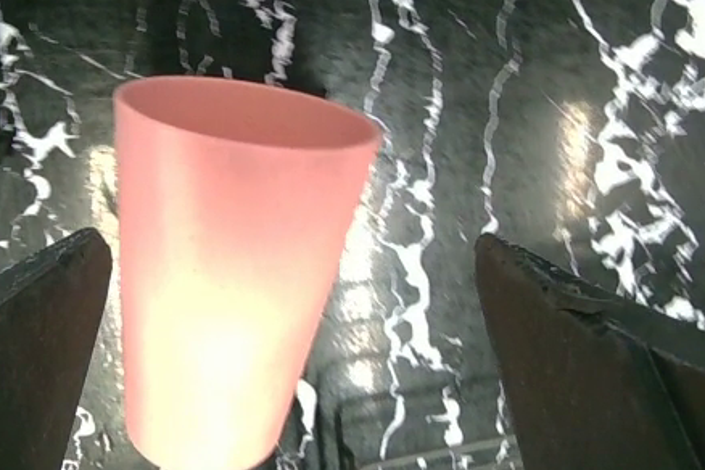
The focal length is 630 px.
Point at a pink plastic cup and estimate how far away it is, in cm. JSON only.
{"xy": [242, 174], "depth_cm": 17.0}
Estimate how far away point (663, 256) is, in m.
0.29
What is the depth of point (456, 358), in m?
0.29
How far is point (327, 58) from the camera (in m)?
0.25
